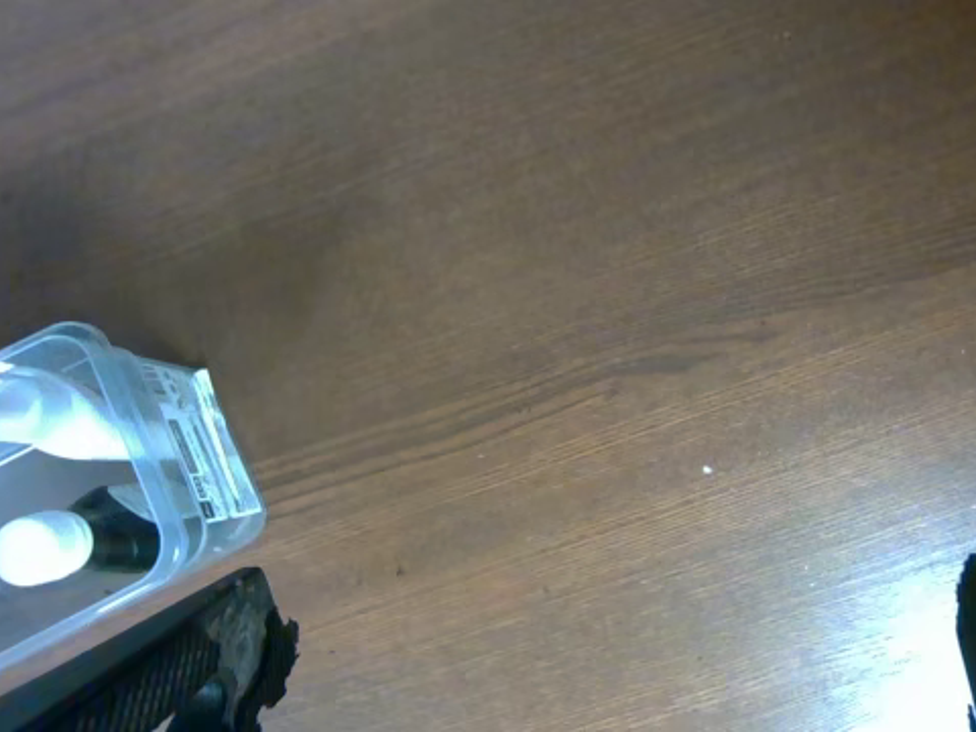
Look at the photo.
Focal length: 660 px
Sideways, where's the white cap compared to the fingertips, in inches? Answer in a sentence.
It comes to 9.3 inches left.

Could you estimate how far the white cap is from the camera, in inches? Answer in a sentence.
The depth is 11.1 inches.

